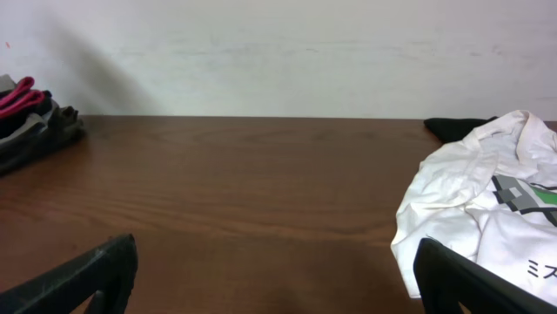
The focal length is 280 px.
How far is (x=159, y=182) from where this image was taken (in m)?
0.43

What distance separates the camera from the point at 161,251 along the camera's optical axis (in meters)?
0.32

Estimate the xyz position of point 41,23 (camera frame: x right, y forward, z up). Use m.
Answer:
(-0.497, 0.592, 0.279)

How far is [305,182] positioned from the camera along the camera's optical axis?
416mm

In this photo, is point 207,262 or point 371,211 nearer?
point 207,262

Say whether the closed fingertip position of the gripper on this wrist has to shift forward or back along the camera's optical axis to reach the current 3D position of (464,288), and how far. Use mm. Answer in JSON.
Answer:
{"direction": "back", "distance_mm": 25}

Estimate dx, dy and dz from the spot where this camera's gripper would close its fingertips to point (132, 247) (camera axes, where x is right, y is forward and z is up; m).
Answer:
(-0.047, -0.003, 0.005)

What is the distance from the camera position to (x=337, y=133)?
55.1 cm

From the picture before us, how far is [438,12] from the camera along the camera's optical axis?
0.49 m

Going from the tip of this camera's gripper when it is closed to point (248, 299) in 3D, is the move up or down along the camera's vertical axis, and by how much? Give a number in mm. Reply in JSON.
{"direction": "down", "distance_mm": 99}

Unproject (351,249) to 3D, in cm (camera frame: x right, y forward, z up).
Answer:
(8.2, 30.7, -10.1)

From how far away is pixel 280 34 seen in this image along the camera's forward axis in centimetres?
54.0

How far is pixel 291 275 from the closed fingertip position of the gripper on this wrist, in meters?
0.21

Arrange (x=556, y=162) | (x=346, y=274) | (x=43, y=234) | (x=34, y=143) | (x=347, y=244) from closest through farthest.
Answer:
(x=346, y=274) → (x=347, y=244) → (x=43, y=234) → (x=556, y=162) → (x=34, y=143)

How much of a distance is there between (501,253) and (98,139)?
0.67 metres

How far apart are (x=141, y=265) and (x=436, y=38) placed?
0.58 meters

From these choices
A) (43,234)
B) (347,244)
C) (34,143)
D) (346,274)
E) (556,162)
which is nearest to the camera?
(346,274)

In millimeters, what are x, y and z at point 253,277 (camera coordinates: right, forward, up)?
(-22, 282, -122)

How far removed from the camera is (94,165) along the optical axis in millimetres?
485

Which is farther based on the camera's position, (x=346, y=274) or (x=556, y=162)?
(x=556, y=162)

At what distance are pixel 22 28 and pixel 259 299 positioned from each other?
752 mm

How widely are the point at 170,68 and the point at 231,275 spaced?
1.574 ft

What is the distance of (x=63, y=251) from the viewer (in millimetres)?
321

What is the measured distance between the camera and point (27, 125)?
478mm

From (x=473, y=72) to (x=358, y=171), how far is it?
0.32 meters

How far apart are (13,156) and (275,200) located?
1.519ft

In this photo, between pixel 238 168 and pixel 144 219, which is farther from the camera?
pixel 238 168
